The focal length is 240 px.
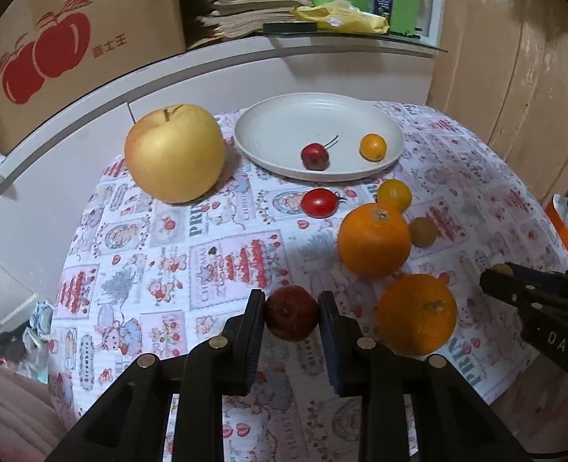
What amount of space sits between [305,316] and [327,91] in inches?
19.15

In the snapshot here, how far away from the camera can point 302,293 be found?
0.113 metres

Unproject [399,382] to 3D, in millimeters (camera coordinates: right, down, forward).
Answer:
(35, 46, 56)

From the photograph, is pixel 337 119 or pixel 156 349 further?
pixel 337 119

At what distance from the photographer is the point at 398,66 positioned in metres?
0.483

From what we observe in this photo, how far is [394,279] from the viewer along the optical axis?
0.158 meters

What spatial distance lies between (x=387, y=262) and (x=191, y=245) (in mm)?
143

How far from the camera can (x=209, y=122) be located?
0.179m

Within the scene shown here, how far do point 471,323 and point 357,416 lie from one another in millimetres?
108

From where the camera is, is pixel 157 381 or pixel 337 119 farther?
pixel 337 119

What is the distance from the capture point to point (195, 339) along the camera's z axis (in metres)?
0.135

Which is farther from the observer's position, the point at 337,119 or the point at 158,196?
the point at 337,119

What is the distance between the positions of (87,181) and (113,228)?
21.3 cm

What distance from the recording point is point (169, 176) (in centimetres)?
16.7

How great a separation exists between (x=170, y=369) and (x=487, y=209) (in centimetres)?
29.7

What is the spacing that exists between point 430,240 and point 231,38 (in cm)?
43.5

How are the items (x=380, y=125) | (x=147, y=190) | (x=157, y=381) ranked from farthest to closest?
(x=380, y=125)
(x=147, y=190)
(x=157, y=381)

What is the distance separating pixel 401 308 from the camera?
0.115 metres

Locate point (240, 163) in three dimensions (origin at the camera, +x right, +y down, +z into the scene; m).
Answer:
(-0.045, -0.070, 0.242)

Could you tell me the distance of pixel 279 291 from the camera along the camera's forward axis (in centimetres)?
11.5

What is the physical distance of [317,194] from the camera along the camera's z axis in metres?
0.187

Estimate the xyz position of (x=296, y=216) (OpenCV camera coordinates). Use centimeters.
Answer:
(1.1, -1.2, 19.7)

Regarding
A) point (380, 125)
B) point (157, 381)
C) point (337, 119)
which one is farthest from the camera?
point (337, 119)
